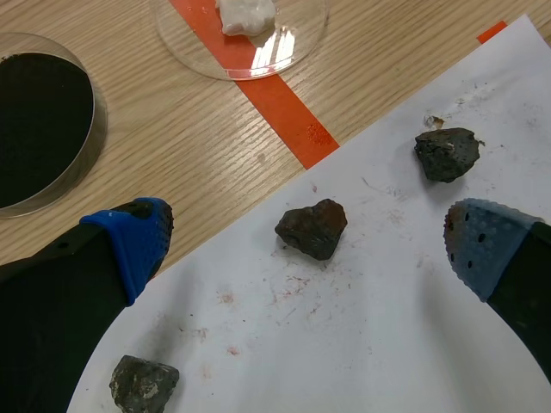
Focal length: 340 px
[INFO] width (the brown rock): 2 cm
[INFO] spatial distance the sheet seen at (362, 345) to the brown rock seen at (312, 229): 5 cm
